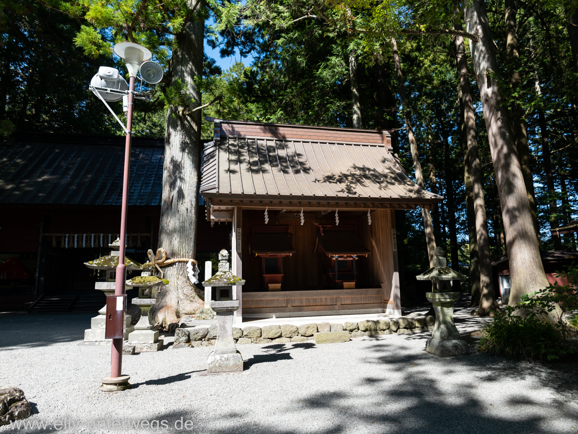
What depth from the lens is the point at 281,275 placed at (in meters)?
9.58

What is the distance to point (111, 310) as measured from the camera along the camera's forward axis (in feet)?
13.5

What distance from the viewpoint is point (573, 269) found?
5277 millimetres

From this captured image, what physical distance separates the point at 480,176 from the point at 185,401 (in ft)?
35.9

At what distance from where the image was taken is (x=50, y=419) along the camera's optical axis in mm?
3535

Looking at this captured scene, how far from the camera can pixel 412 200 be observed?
837 centimetres

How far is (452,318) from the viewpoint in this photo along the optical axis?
239 inches

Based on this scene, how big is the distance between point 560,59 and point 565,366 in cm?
1366

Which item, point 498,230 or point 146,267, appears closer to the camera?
point 146,267

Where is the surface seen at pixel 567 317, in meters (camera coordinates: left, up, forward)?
(-5.52, -1.98, 6.72)

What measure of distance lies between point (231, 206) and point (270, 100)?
33.2ft

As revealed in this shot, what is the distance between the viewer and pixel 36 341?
25.1 ft

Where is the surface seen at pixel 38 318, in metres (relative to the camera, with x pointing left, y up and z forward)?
(8.51, -3.45, 11.52)

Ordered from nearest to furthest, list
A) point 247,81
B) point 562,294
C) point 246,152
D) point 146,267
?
point 562,294
point 146,267
point 246,152
point 247,81

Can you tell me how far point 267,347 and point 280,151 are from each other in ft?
18.1

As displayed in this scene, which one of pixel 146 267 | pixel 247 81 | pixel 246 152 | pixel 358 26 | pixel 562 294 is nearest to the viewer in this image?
pixel 562 294

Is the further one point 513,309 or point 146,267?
point 146,267

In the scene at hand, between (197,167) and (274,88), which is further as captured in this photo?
(274,88)

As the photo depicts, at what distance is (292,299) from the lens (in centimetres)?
880

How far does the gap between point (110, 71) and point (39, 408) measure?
423cm

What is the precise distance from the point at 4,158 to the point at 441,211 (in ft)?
77.6

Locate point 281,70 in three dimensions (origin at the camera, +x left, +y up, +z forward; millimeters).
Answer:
(353, 6922, 16047)

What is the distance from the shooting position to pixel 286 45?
15.1 meters
